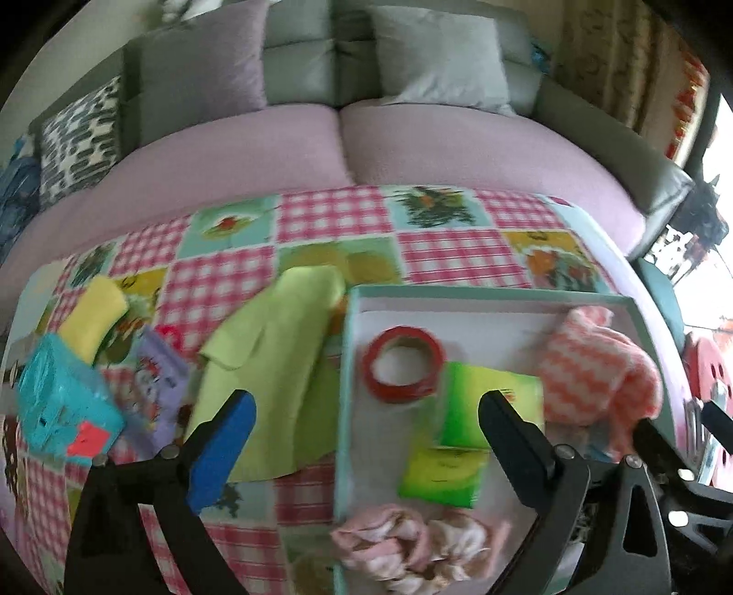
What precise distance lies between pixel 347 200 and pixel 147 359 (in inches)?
10.29

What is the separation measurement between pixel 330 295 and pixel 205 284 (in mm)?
129

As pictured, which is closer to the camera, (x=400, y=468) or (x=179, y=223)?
(x=400, y=468)

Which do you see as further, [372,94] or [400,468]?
[372,94]

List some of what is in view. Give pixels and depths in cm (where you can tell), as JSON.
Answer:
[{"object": "lime cloth", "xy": [270, 366], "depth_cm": 19.8}, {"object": "red tape roll", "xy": [403, 361], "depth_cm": 19.9}, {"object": "teal box", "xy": [59, 402]}, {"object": "yellow cloth", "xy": [94, 316]}, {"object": "crumpled pink cloth", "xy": [412, 544], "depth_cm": 11.2}, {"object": "purple packet", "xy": [155, 380], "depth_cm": 14.4}]

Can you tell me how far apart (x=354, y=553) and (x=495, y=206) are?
1.228 feet

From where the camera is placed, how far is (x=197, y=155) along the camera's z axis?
16.47 inches

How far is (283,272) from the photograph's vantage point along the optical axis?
0.250 meters

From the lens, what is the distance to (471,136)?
0.461 metres

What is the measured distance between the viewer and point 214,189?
0.350 metres

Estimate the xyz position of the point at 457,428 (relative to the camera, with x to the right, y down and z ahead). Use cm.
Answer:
(4.7, 5.7, 12.8)

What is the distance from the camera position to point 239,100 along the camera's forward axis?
51.5 centimetres

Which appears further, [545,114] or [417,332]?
[545,114]

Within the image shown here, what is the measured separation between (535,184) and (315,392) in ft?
1.578

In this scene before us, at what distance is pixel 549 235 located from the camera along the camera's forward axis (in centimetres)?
28.5

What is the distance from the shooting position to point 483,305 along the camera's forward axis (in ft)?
0.699

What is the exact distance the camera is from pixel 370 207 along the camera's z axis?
30.1 centimetres

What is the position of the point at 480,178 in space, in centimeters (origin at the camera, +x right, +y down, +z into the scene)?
(18.2, -21.5, 37.8)
